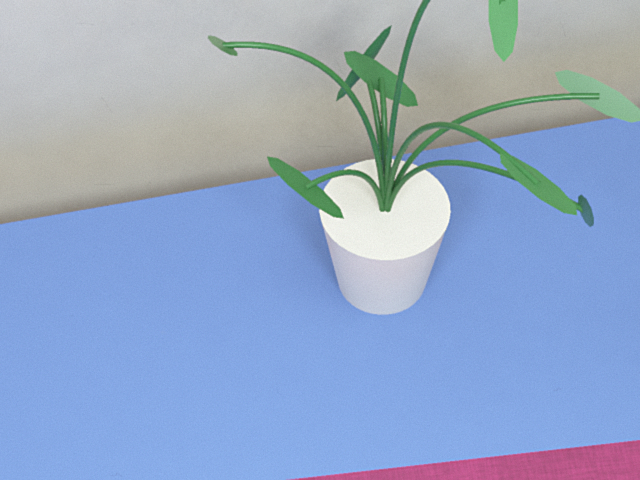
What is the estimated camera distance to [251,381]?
126.7cm

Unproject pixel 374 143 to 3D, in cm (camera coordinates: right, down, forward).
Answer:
(3.4, -6.0, 120.4)

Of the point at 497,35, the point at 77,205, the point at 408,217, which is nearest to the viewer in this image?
the point at 497,35

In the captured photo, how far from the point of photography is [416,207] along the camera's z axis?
1.259 metres

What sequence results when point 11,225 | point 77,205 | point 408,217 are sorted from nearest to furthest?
1. point 408,217
2. point 11,225
3. point 77,205

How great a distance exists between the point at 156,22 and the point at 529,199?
28.9cm

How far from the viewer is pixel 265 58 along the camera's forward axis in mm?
1373

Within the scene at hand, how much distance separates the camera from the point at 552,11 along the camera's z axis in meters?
1.402

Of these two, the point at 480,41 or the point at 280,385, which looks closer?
the point at 280,385

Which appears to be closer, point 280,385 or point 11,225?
point 280,385

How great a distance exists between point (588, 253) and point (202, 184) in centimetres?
30.9

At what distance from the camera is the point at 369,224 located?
49.24 inches

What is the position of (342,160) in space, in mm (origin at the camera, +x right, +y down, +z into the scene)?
(17, -61, 1480)

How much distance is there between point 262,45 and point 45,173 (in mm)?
342

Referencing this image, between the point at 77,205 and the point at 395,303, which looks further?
the point at 77,205

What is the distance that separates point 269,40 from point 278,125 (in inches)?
3.60

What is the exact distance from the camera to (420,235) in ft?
4.085

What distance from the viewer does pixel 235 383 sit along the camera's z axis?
1266mm

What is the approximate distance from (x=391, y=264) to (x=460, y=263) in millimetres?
103

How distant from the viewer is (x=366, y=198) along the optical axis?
1264mm

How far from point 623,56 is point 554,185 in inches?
16.49

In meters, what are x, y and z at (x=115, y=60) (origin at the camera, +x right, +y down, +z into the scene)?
(-0.142, -0.125, 1.341)

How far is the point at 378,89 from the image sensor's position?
1.235m
